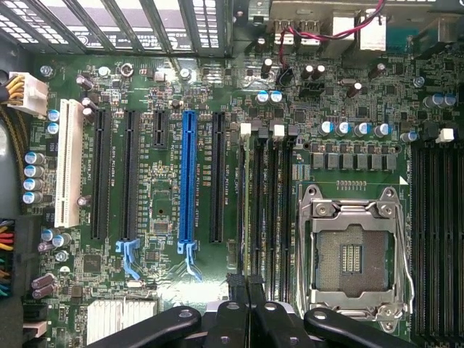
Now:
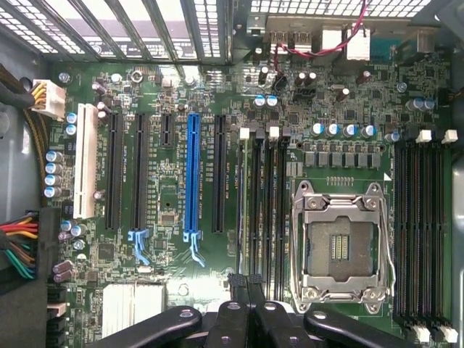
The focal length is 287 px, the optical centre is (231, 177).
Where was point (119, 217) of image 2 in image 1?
[106, 225]
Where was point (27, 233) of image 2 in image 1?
[0, 244]
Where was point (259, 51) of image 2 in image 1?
[262, 41]
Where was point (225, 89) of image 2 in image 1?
[224, 84]
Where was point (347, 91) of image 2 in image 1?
[359, 86]
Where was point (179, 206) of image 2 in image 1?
[173, 213]
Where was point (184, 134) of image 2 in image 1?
[179, 133]
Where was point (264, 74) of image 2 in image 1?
[268, 67]
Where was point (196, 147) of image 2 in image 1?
[192, 148]
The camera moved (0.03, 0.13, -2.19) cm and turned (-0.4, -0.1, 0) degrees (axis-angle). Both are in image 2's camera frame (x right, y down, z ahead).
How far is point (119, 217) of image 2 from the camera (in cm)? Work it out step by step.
Match in image 1: (106, 225)
Lens distortion: small
With the camera's turn undone = (106, 225) rotated by (0.4, 0.1, 0) degrees = (107, 223)
Parallax in x = 107 - 119 = -12 px
Pixels from centre = 107 - 231 = -124 px
Depth = (focal length * move right - pixels from centre * move ahead) / parallax = (287 * 0.03 - (-124) * (-2.19)) / (-12) = (8.61 - 271.56) / (-12) = -262.95 / (-12) = 21.9 cm
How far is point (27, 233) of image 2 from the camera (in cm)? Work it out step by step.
Match in image 1: (0, 244)
Lens distortion: small
With the camera's turn undone = (0, 244) rotated by (0.4, 0.1, 0) degrees = (1, 242)
Parallax in x = 1 - 27 = -26 px
Pixels from centre = 1 - 231 = -230 px
Depth = (focal length * move right - pixels from centre * move ahead) / parallax = (287 * 0.03 - (-230) * (-2.19)) / (-26) = (8.61 - 503.7) / (-26) = -495.09 / (-26) = 19.0 cm
